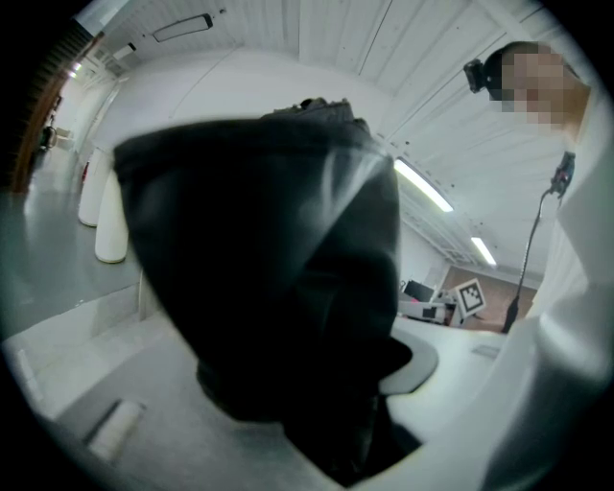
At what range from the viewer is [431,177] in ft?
6.155

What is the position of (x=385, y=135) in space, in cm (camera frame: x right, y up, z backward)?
(108.1, 160.3, -166.4)

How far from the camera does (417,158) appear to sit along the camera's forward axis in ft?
5.607

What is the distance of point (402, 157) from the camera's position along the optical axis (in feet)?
4.759

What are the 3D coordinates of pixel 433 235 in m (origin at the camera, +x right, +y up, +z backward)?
(3.634, 0.307, -3.541)

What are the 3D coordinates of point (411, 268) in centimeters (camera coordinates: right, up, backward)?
(326.3, -72.8, -413.1)

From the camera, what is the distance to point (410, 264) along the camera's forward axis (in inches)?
162.24

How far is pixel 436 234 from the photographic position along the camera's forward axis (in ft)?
11.066

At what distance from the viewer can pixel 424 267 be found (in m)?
4.195

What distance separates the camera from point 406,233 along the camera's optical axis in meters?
4.068

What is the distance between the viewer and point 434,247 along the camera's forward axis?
4.212 m

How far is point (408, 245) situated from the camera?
4090 millimetres
